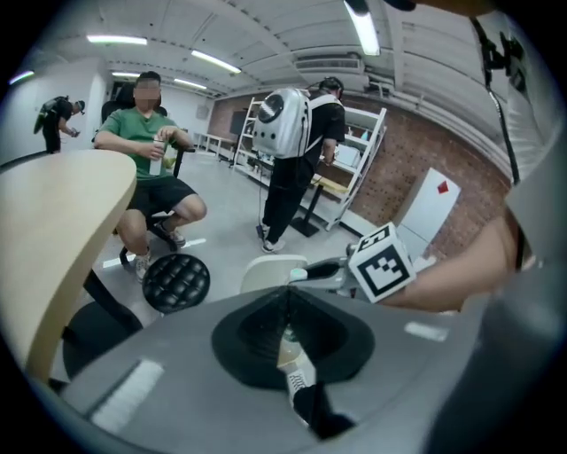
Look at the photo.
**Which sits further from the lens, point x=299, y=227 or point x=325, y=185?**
point x=299, y=227

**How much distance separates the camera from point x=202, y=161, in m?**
3.24 metres

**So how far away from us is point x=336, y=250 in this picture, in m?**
1.65 metres

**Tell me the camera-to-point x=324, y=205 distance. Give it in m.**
2.60 metres

